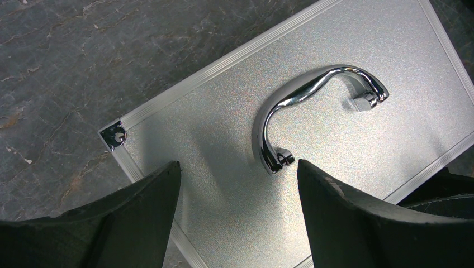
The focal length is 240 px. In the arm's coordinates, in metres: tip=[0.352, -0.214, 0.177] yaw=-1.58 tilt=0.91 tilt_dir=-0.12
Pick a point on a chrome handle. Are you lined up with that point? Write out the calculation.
Chrome handle: at (277, 158)
Spot straight below the gripper: (235, 163)
Error right in the image ≈ 0.026 m
Error up in the image ≈ 0.003 m
Image right, in the arm's axes = (cos(yaw), sin(yaw)) = (cos(-1.58), sin(-1.58)) = (-0.009, -1.000)
Image up, in the arm's axes = (-sin(yaw), cos(yaw)) = (1.000, -0.009)
Move = error right * image right + error up * image up = 0.026 * (-0.009, -1.000) + 0.003 * (1.000, -0.009) = (0.003, -0.026) m
Target = tip + move = (0.352, -0.214) + (0.003, -0.026) = (0.355, -0.240) m
Length of the move = sqrt(0.003^2 + (-0.026)^2) = 0.026 m
Lined up (within 0.02 m)? 0.026 >= 0.02, so no
